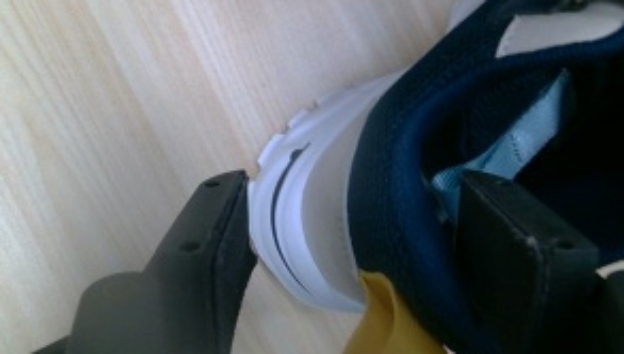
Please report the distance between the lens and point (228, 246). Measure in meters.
Estimated at 0.082 meters.
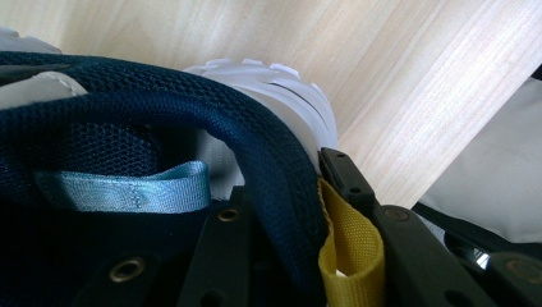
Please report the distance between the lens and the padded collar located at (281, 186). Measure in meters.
Estimated at 0.072 meters.
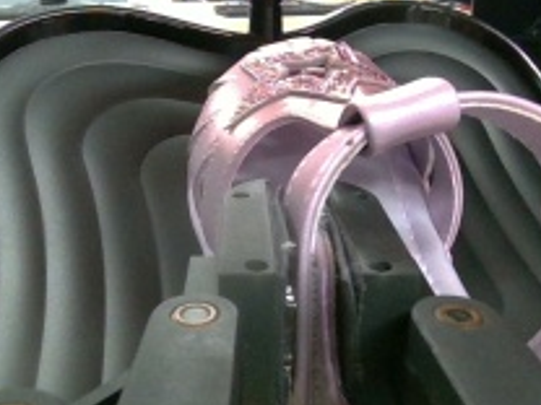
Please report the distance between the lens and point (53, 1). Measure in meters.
Estimated at 1.587 meters.
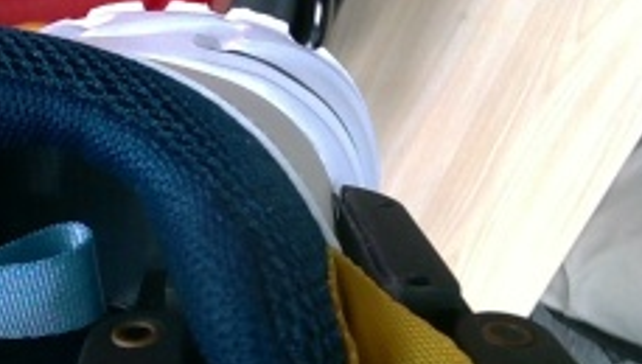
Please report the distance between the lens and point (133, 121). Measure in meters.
Estimated at 0.072 meters.
